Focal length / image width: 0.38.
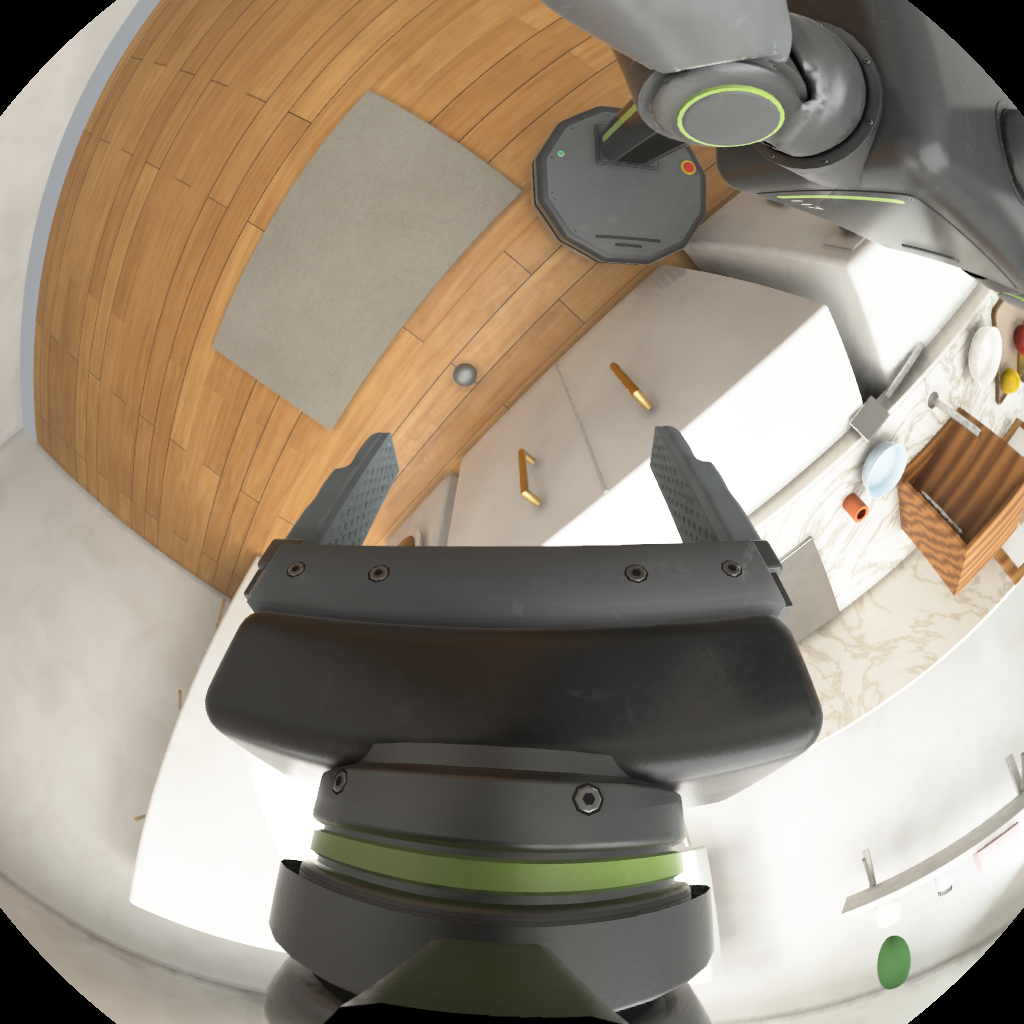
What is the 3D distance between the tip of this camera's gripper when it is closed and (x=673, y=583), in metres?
0.105

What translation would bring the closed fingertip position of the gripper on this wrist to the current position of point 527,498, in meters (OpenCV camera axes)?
(0.030, -0.002, 0.691)

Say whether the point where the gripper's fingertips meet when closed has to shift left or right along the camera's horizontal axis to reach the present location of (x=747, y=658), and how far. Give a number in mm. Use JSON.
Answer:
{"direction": "right", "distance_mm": 34}

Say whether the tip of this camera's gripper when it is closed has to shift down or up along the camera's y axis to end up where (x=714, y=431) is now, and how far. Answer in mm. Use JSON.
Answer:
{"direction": "up", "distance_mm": 115}

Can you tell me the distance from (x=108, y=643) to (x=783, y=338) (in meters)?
3.250

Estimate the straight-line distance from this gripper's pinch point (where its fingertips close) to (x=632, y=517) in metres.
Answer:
0.618

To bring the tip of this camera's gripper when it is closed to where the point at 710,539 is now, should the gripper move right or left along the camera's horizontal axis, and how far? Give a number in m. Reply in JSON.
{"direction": "right", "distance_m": 0.051}

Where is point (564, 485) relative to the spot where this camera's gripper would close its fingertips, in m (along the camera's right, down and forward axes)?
(0.110, -0.030, 0.679)

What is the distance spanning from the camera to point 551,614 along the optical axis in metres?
0.065

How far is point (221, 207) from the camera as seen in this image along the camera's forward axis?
872 mm

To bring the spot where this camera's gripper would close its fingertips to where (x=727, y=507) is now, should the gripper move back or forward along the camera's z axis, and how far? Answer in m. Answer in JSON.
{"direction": "back", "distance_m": 0.057}

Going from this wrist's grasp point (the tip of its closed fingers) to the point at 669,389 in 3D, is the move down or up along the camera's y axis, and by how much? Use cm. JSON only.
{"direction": "up", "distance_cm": 22.0}

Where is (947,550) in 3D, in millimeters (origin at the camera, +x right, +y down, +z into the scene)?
(1002, 89, 486)

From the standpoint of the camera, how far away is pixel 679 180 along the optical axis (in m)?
0.755

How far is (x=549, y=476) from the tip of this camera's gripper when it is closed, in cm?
76.3

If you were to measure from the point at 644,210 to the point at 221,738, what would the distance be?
2.562 meters

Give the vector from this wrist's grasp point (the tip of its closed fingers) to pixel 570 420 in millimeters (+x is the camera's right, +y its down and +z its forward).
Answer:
(149, -213, 836)

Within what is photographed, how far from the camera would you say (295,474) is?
1651mm

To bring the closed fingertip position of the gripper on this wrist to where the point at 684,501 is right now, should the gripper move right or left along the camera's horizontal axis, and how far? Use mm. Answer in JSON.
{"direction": "right", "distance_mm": 53}

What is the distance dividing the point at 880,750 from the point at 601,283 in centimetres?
228.4
